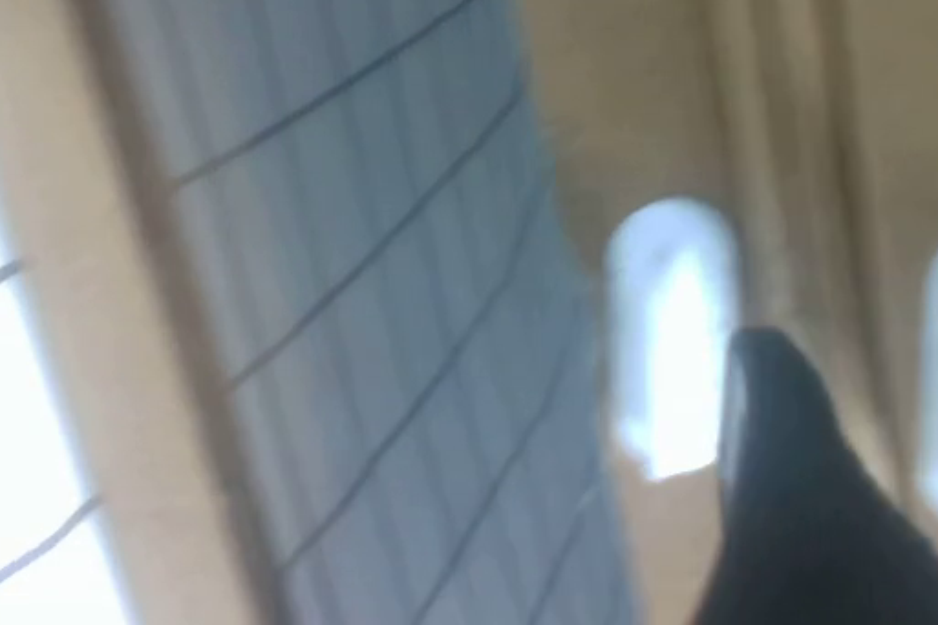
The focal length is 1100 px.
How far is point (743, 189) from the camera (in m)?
0.146
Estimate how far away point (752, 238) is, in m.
0.147
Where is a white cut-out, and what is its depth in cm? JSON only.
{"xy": [670, 254], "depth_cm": 14.8}
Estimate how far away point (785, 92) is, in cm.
14.0
